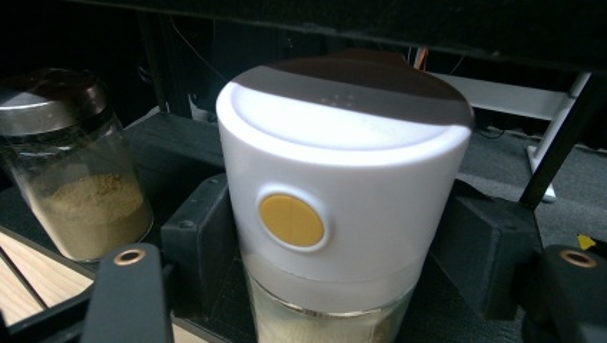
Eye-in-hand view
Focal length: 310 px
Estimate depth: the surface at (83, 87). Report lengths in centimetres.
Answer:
16.0 cm
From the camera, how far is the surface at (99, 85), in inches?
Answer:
6.6 in
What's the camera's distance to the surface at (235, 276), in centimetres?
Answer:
19.2 cm
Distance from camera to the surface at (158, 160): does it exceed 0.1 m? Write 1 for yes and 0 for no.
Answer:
1
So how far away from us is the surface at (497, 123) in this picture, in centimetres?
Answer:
182.0 cm
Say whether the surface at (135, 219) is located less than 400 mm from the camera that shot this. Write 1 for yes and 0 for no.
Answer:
1
